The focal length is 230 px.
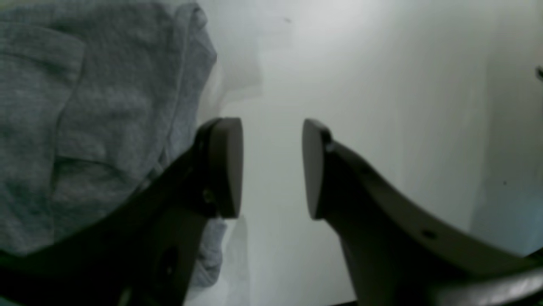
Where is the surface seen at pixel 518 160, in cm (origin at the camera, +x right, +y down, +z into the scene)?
(36.7, 1.1, 34.2)

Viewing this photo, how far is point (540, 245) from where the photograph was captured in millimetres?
372

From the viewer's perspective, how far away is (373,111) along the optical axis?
0.829ft

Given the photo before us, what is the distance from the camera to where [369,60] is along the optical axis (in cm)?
24.9

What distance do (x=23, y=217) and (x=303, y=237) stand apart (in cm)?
21.7

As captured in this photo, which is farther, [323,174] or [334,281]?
[334,281]

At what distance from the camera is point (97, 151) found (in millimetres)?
169

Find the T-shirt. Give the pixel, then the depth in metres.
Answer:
(85, 111), 0.166 metres

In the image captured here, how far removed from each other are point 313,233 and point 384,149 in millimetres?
122

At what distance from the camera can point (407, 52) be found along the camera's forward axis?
266mm

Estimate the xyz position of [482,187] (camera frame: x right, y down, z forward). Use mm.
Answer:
(290, 47, 319)

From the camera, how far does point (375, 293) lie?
0.068 m

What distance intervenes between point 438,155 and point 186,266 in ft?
1.042

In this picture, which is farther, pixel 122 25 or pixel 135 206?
pixel 122 25

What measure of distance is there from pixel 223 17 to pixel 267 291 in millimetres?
248

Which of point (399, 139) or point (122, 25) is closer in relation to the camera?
point (122, 25)

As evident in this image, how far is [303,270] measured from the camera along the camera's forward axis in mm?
232

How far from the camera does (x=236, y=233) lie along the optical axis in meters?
0.208
